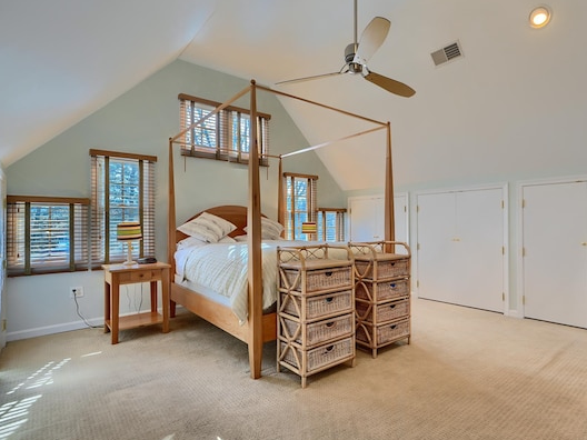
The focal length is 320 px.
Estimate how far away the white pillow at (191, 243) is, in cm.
404.7
